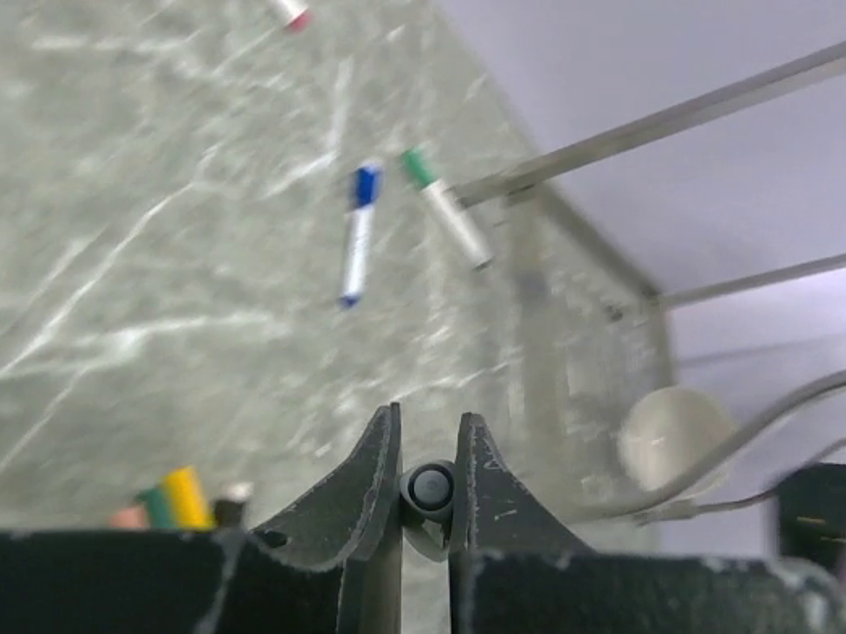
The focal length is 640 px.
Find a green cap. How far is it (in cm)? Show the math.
Location: (414, 164)
Edges: (406, 151), (428, 185)
Apparent size = √((428 - 406)² + (185 - 151)²) = 40 px
Physical size ≈ 3.0 cm
Distance = focal length × physical size / apparent size = 640 × 3.0 / 40 = 48.0 cm
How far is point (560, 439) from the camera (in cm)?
45.0
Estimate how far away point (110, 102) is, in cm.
28.9
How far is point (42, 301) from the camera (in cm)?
24.6
